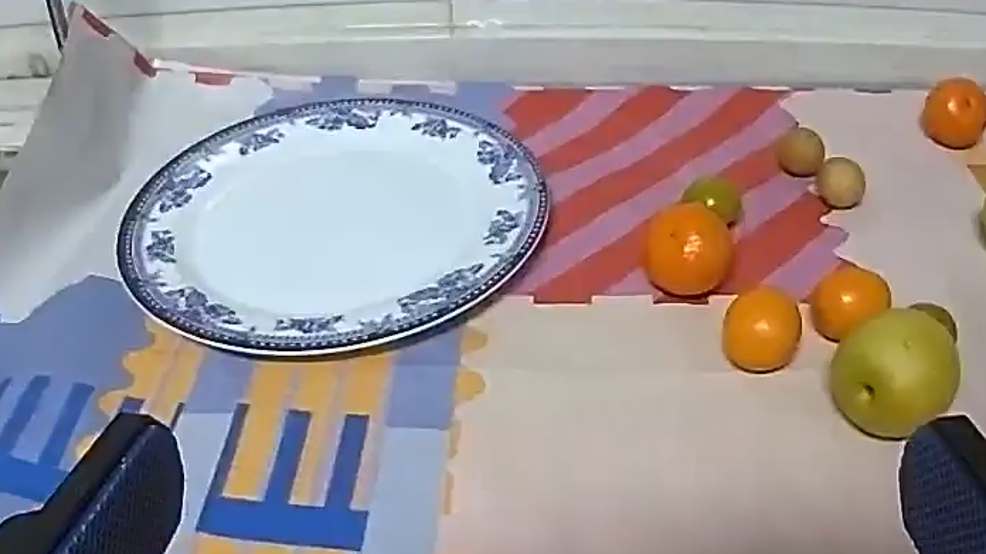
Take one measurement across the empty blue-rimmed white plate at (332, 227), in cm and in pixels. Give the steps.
Physical size ≈ 21.8 cm
Edges: (117, 261), (548, 193)
Size in the image = √((548 − 117)² + (261 − 193)²) = 436 px
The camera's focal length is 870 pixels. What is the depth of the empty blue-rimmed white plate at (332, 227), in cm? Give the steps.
Distance = focal length × physical size / size in the image = 870 × 21.8 / 436 = 43.5 cm
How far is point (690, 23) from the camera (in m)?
0.534
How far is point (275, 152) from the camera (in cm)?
48.8
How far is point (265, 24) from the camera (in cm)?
54.3
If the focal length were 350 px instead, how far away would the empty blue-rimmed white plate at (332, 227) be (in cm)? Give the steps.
Distance = focal length × physical size / size in the image = 350 × 21.8 / 436 = 17.5 cm
